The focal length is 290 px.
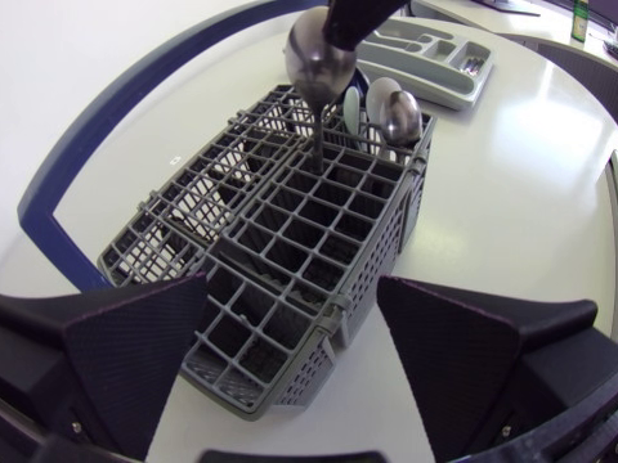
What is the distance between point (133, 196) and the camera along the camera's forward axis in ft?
1.253

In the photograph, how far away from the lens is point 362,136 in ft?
0.616

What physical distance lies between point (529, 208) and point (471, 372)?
0.299 m

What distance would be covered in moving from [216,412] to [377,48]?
565mm

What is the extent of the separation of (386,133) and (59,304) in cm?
18.2

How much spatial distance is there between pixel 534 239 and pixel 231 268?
289 millimetres

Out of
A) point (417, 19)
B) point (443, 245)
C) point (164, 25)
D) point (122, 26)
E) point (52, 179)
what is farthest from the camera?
point (417, 19)

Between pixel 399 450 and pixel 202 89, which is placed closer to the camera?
pixel 399 450

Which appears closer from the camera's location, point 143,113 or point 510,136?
point 510,136

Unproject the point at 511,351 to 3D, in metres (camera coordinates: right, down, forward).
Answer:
(0.038, 0.023, 0.041)

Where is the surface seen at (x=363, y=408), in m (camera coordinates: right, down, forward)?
(0.043, 0.135, 0.190)

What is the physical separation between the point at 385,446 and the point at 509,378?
0.185m

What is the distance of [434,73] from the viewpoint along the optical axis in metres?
0.402

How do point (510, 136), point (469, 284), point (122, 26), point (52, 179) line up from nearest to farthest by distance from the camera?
1. point (52, 179)
2. point (469, 284)
3. point (510, 136)
4. point (122, 26)

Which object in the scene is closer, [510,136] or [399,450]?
[399,450]

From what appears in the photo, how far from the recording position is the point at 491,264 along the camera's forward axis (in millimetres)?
235

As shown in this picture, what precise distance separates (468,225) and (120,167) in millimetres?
540

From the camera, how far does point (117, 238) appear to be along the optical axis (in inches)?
6.35

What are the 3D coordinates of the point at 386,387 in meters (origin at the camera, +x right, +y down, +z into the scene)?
(0.061, 0.121, 0.196)

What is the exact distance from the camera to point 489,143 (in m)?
0.322

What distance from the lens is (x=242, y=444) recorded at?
0.183 meters

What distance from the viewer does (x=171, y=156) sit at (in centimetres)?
42.1

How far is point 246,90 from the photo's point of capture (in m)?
0.507
